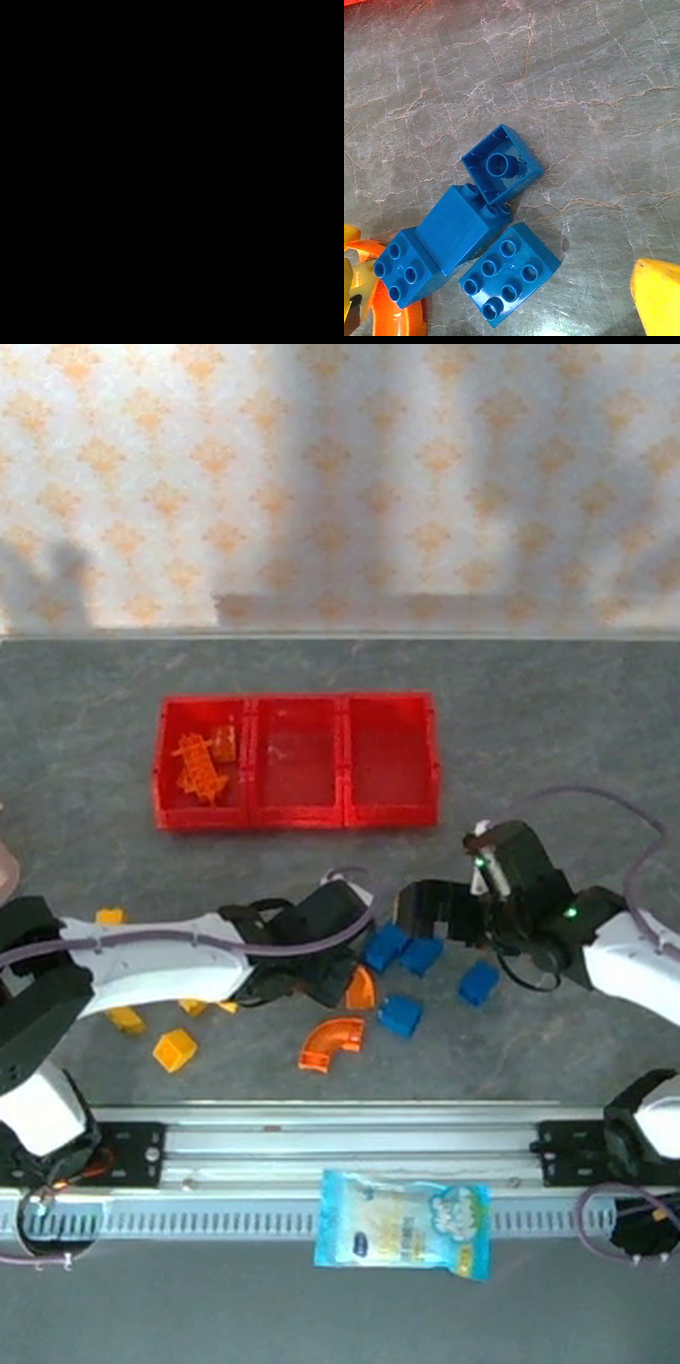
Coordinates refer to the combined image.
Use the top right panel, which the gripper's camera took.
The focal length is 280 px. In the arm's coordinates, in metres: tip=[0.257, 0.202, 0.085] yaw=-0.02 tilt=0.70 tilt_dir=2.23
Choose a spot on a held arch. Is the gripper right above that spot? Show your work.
Held arch: pixel (393, 312)
Where the gripper would land: (551, 239)
Gap right in the image ≈ -0.103 m
Gap up in the image ≈ -0.054 m
Image right, in the arm's axes = (cos(yaw), sin(yaw)) = (cos(-0.02), sin(-0.02)) = (1.000, -0.020)
Image up, in the arm's axes = (-sin(yaw), cos(yaw)) = (0.020, 1.000)
Move = gap right × image right + gap up × image up = -0.103 × (1.000, -0.020) + (-0.054) × (0.020, 1.000) = (-0.104, -0.052) m
Target = tip + move = (0.257, 0.202) + (-0.104, -0.052) = (0.153, 0.150) m
Length of the move = √((-0.104)² + (-0.052)²) = 0.116 m
Lined up (within 0.02 m)? 0.116 ≥ 0.02, so no
